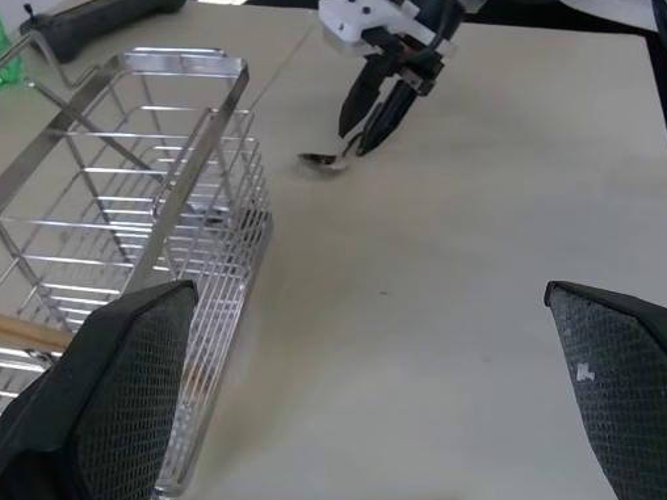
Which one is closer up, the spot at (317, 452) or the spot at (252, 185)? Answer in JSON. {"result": "spot at (317, 452)"}
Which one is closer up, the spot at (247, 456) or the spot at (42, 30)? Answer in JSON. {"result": "spot at (247, 456)"}
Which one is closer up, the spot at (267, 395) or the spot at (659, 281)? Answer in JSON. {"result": "spot at (267, 395)"}
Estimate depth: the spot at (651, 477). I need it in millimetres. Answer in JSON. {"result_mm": 71}
